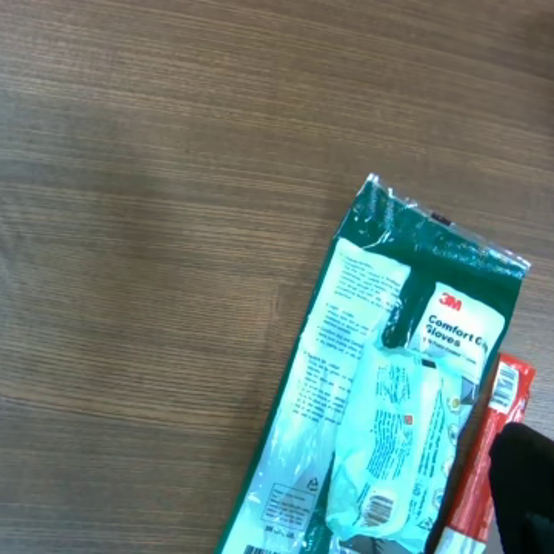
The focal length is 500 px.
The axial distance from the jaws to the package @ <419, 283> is 22.1 cm.
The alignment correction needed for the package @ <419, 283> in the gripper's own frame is 12.4 cm to the right and 7.5 cm down.
